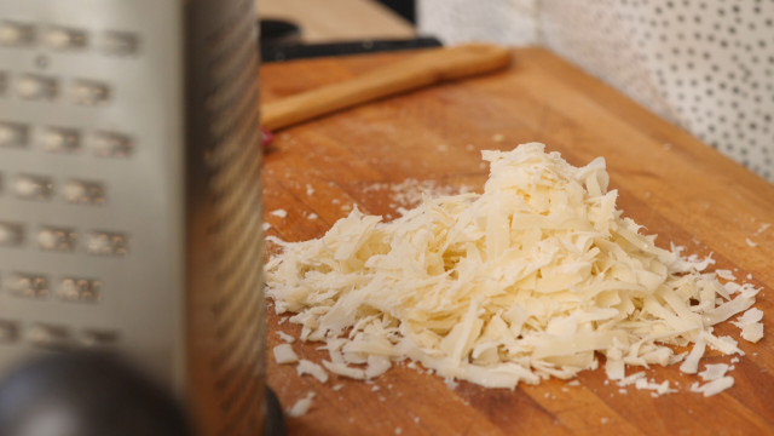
what length is the grater hole at pixel (64, 38)
I need it in cm.
1.1
what length is the pile of grated cheese
I need it in cm.
15.1
Tell me which of the grater hole at pixel (64, 38) and the pile of grated cheese sits nearer to the lens.
grater hole
